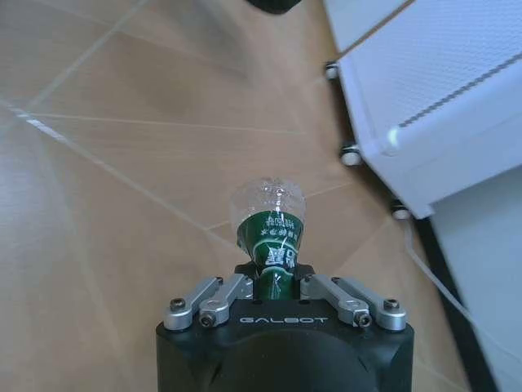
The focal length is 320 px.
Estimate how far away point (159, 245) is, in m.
0.313
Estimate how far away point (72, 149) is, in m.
0.290
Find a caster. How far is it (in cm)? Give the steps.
Location: (400, 210)
Edges: (391, 203), (407, 219)
Span in pixels = sqrt((407 - 391)^2 + (219 - 203)^2) = 23 px
Actual span: about 6.7 cm
Distance from the camera = focal length * actual span / span in pixels = 320 * 6.7 / 23 = 93.2 cm
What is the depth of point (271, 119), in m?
0.637
